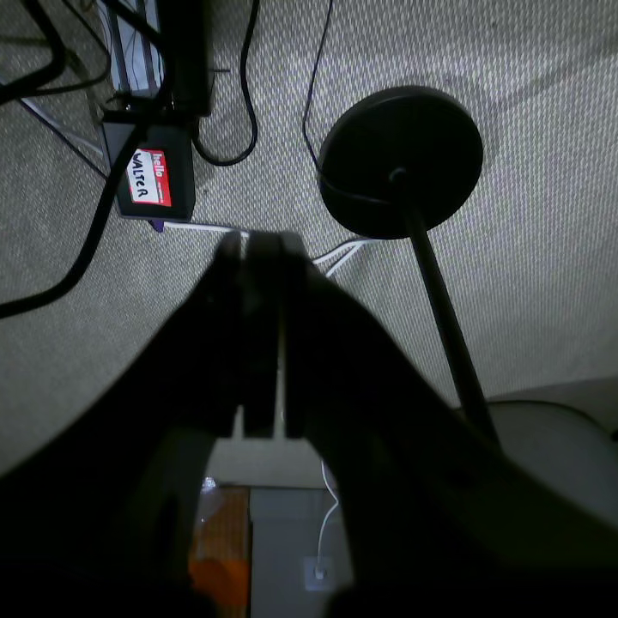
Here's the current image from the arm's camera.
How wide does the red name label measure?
About 5.2 cm.
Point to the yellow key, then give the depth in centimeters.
No yellow key in this image.
